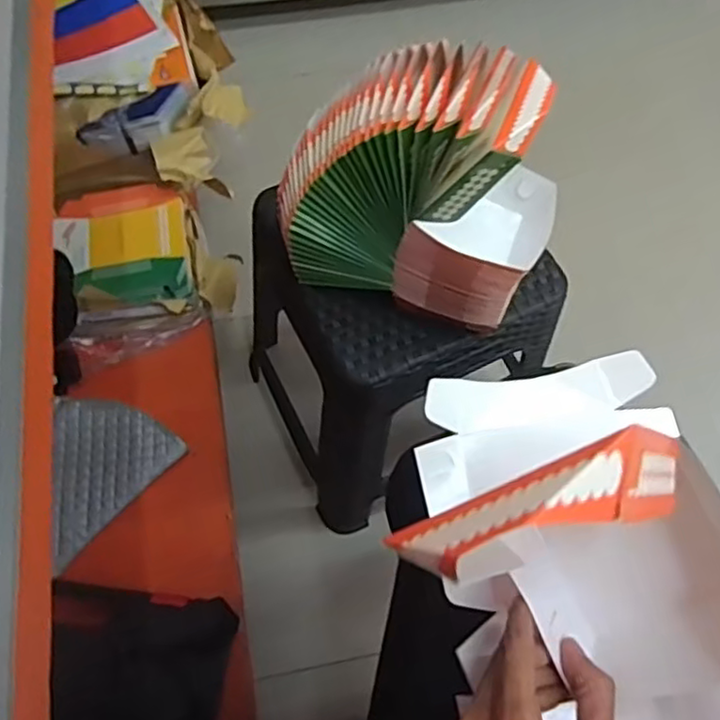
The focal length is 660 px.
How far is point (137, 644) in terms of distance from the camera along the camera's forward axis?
0.737m

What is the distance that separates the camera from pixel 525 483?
0.751 feet

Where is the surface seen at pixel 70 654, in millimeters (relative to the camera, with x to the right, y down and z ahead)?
(-293, 299, 674)

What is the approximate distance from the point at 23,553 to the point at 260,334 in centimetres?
81.0

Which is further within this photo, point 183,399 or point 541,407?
point 183,399

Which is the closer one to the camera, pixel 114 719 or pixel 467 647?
pixel 467 647

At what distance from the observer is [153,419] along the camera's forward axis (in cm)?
90.9

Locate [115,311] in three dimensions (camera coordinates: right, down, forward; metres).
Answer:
(-0.337, -0.067, 0.915)

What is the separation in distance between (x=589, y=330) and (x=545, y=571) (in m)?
1.763

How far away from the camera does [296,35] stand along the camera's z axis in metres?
1.494

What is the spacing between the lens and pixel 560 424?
0.437m

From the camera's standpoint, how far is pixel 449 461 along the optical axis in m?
0.415

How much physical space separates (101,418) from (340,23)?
1.077 meters

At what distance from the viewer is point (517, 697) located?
30.8 cm

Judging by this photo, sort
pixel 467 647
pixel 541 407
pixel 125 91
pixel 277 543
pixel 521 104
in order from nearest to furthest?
pixel 467 647 < pixel 541 407 < pixel 521 104 < pixel 125 91 < pixel 277 543

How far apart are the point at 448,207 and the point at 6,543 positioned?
418mm

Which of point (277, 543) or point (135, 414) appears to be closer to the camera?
point (135, 414)

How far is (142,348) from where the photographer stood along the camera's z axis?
929 mm

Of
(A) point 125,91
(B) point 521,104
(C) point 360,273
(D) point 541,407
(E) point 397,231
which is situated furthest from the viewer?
(A) point 125,91

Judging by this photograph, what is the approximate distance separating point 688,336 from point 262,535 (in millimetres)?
1461

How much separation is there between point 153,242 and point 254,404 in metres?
0.315

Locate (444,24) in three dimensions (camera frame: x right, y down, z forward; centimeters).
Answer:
(19.7, -78.5, 155.5)

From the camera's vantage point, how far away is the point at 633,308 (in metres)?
1.968
